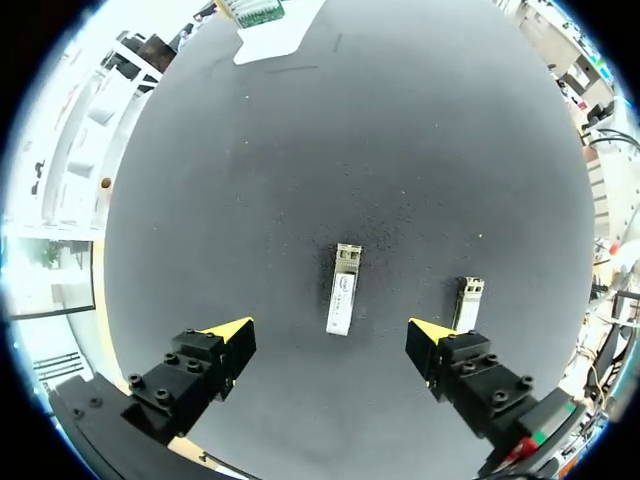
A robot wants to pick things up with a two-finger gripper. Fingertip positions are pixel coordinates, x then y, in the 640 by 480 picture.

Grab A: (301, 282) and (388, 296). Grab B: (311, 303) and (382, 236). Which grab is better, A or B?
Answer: A

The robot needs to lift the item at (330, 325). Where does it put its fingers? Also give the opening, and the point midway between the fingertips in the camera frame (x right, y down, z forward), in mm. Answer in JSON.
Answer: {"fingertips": [[316, 286], [372, 294]], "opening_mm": 37, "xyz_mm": [9, 29, 131]}

